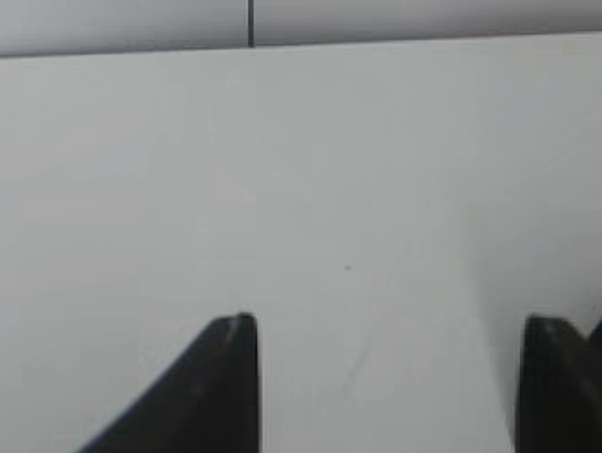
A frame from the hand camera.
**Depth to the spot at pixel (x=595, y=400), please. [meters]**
0.094 m

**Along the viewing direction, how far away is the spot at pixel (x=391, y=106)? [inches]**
19.0 in

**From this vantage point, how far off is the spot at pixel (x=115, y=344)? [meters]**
0.373 m

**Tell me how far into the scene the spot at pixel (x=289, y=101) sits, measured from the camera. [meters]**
0.483 m

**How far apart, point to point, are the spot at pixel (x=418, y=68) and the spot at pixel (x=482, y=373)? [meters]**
0.204 m

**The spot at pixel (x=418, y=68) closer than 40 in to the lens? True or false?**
true

